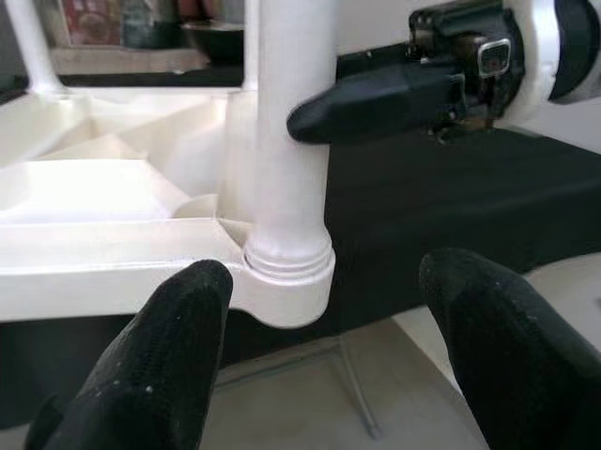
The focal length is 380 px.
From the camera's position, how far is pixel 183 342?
6.7cm

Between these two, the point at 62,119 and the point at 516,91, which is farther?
the point at 62,119

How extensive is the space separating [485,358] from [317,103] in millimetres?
132

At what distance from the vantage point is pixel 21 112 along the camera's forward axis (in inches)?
18.25

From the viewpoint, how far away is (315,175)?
0.21 metres

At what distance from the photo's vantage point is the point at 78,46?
96.4cm

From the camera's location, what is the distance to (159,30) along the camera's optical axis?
3.299 feet

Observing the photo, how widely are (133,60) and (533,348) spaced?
1.15 meters

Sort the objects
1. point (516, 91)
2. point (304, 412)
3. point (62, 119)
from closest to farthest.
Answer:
point (516, 91) < point (62, 119) < point (304, 412)

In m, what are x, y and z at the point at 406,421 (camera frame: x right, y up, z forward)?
(0.220, -0.429, 0.831)

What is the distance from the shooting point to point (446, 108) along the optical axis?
0.17 meters

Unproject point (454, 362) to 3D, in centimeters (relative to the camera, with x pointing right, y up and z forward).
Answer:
(3.2, -3.0, 8.2)

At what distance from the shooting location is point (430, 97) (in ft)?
0.55

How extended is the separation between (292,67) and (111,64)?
3.325ft

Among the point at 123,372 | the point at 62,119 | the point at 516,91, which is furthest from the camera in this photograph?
the point at 62,119

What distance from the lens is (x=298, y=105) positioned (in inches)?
7.15

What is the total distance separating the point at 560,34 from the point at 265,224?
0.561 ft

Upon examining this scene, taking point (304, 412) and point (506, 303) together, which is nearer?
point (506, 303)

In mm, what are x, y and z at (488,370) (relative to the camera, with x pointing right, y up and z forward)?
(35, -28, 72)

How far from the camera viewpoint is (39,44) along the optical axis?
1.614ft

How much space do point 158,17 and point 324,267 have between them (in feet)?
3.33

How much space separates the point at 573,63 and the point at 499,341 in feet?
0.52
